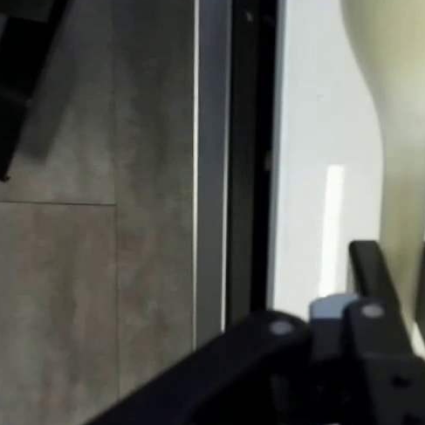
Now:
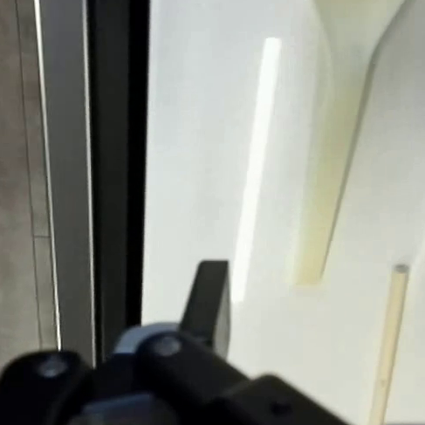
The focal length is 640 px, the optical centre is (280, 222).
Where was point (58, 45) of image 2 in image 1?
[202, 231]
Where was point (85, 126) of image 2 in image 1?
[217, 287]
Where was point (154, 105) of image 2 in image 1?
[276, 260]
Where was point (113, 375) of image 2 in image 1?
on the gripper
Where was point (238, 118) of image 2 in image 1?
[333, 265]
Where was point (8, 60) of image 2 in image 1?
[107, 268]
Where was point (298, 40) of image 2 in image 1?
[370, 211]
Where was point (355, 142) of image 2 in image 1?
hidden
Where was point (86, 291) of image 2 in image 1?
hidden
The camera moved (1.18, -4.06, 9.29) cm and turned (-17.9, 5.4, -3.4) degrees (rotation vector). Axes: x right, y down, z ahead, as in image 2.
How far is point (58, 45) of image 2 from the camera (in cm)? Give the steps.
In image 1: (202, 231)
Lens distortion: small
With the camera's turn undone = (202, 231) rotated by (17.9, -5.4, 3.4) degrees = (140, 17)
Disparity in x = 140 − 58 = 82 px
Pixels from centre = 140 − 280 = -140 px
Depth = (focal length × move right − pixels from centre × move ahead) ÷ disparity = (640 × 1.18 − (-140) × 9.29) ÷ 82 = (755.2 − (-1300.6)) ÷ 82 = 2055.8 ÷ 82 = 25.1 cm
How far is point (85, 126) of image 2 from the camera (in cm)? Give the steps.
In image 1: (217, 287)
Lens distortion: small
With the camera's turn undone = (217, 287) rotated by (17.9, -5.4, 3.4) degrees = (155, 78)
Disparity in x = 155 − 85 = 70 px
Pixels from centre = 155 − 280 = -125 px
Depth = (focal length × move right − pixels from centre × move ahead) ÷ disparity = (640 × 1.18 − (-125) × 9.29) ÷ 70 = (755.2 − (-1161.25)) ÷ 70 = 1916.45 ÷ 70 = 27.4 cm
